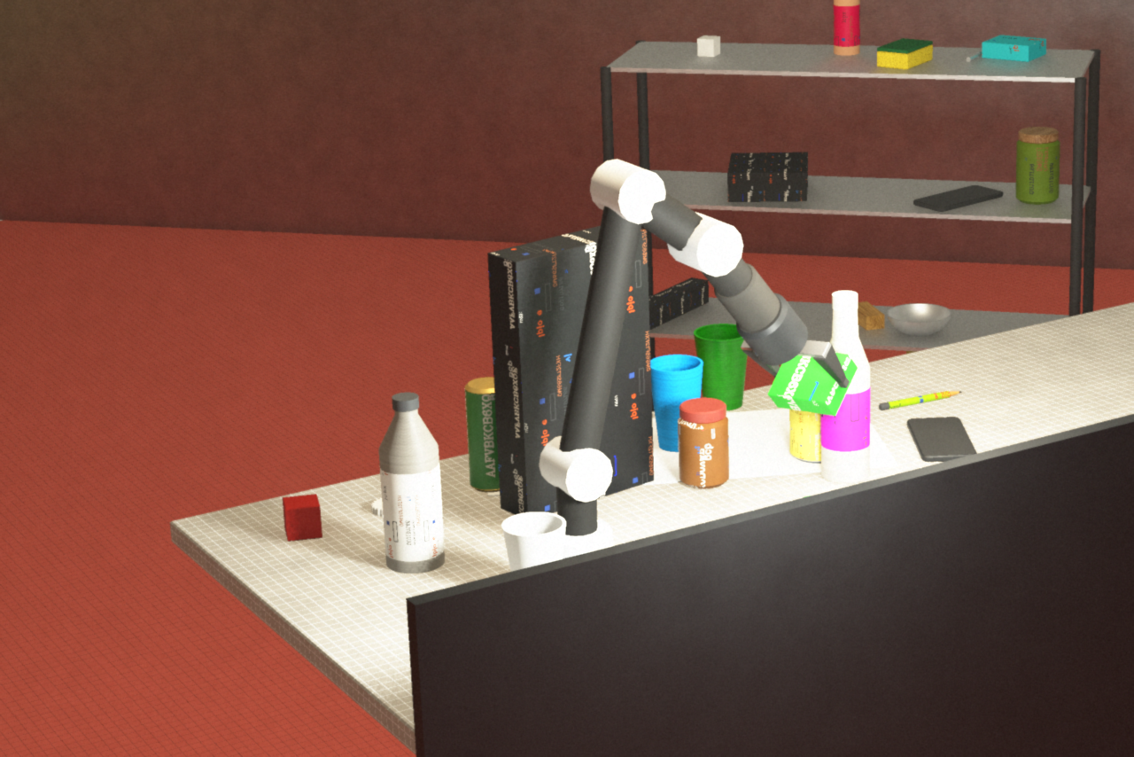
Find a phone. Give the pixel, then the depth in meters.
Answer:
(940, 438), 3.198 meters

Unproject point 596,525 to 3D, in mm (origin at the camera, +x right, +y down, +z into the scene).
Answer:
(34, 167, 2876)

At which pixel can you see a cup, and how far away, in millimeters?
[671,392], 3174 millimeters

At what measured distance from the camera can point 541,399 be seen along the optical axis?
2.973 metres

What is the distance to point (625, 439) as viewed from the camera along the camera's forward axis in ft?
10.068

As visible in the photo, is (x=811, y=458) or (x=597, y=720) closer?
(x=597, y=720)

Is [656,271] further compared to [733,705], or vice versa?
[656,271]

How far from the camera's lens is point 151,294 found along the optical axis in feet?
21.619

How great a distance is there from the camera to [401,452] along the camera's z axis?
2827mm

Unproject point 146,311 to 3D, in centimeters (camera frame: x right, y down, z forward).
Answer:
(-107.3, -17.1, 644.7)

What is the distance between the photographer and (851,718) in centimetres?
271.5

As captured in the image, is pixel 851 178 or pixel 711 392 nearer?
pixel 711 392

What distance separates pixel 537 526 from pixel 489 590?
1.241ft

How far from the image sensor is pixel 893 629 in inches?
106.73

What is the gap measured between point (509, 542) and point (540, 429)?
24.9cm

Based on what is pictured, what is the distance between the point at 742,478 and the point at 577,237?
1.233 ft

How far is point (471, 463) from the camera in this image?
121.86 inches

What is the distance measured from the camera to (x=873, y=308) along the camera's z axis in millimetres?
4504

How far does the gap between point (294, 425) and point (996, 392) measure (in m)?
2.492
